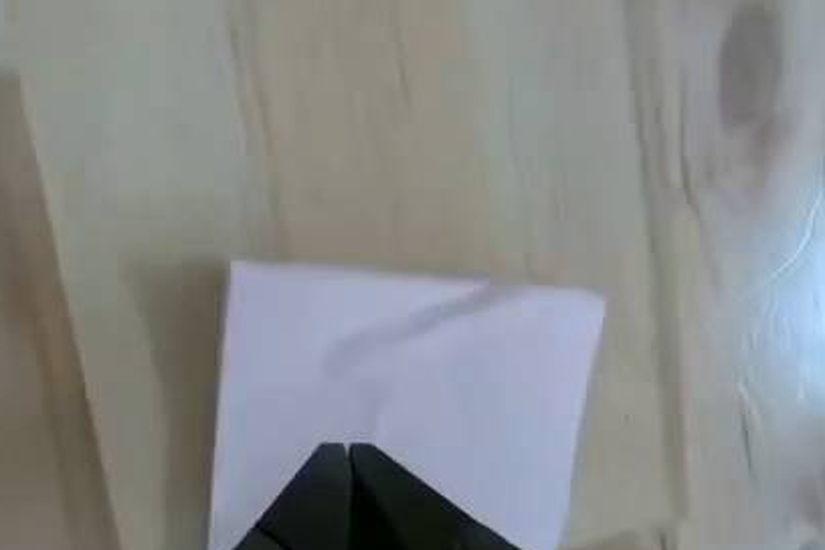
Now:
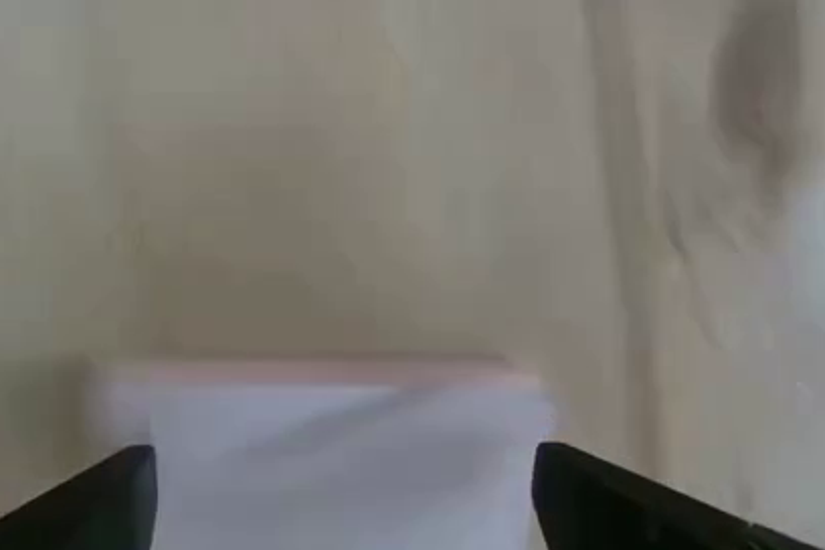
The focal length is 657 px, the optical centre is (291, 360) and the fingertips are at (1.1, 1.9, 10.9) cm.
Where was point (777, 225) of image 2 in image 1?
[762, 187]
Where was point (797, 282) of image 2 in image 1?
[779, 238]
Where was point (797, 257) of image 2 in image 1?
[779, 217]
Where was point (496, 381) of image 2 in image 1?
[553, 297]
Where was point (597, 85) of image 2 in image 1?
[630, 61]
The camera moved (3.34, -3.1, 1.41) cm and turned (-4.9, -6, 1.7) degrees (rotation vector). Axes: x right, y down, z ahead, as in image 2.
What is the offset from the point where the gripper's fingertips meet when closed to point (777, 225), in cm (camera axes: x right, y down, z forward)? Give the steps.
In image 1: (762, 187)
Lens distortion: small
Corrected for the turn = (762, 187) rotated by (4.9, 6, -1.7) degrees = (885, 90)
Shift in y = 90 - 225 = -135 px
Pixels from centre = 90 - 360 = -270 px
Depth = (focal length × move down - pixels from centre × move ahead) / shift = (657 × (-3.1) - (-270) × 1.41) / (-135) = (-2036.7 - (-380.7)) / (-135) = -1656 / (-135) = 12.3 cm
Right of the camera = (x - centre x) × depth / focal length = (777 - 291) × 12.3 / 657 = 9.1 cm
Down from the camera = (y - centre y) × depth / focal length = (225 - 360) × 12.3 / 657 = -2.5 cm
Offset = (right, down, depth) - fingertips = (9.1, -2.5, 12.3) - (1.1, 1.9, 10.9) = (8.0, -4.4, 1.4) cm
If I closed now, would that point be between the fingertips? no
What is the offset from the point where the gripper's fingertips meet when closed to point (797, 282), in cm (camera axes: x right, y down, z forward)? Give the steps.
In image 1: (779, 238)
Lens distortion: small
Corrected for the turn = (779, 238) rotated by (4.9, 6, -1.7) degrees = (903, 147)
Shift in y = 147 - 282 = -135 px
Pixels from centre = 147 - 360 = -213 px
Depth = (focal length × move down - pixels from centre × move ahead) / shift = (657 × (-3.1) - (-213) × 1.41) / (-135) = (-2036.7 - (-300.33)) / (-135) = -1736.37 / (-135) = 12.9 cm
Right of the camera ≈ 10.1 cm
Down from the camera ≈ -1.6 cm
Offset = (right, down, depth) - fingertips = (10.1, -1.6, 12.9) - (1.1, 1.9, 10.9) = (9.0, -3.5, 2.0) cm
If I closed now, would that point be between the fingertips? no
